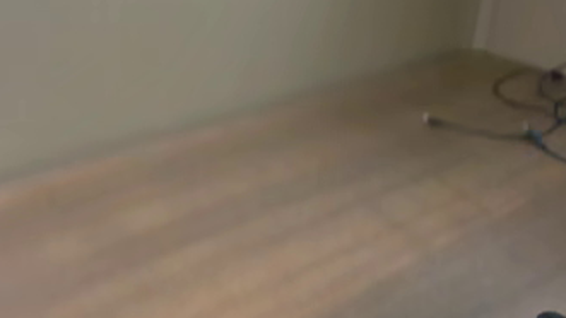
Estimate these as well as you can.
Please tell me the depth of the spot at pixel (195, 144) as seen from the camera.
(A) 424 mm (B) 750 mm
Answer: B
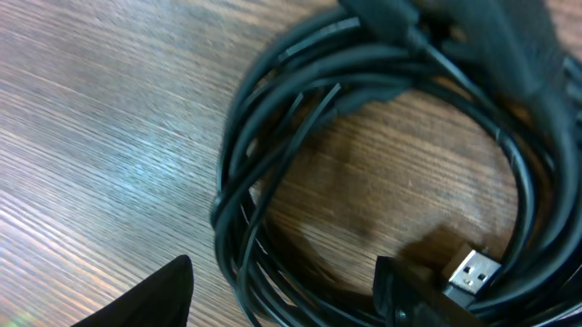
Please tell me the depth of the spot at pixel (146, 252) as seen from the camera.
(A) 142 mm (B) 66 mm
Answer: A
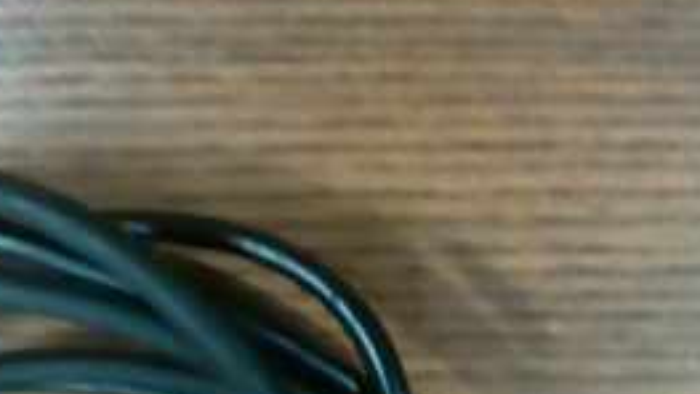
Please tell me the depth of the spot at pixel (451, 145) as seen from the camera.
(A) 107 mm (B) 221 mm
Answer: A
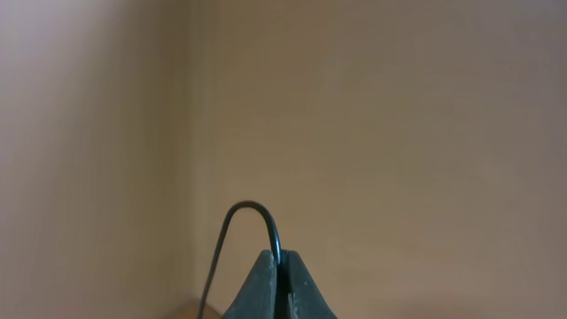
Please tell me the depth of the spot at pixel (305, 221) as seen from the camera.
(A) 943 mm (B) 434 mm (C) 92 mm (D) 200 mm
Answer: B
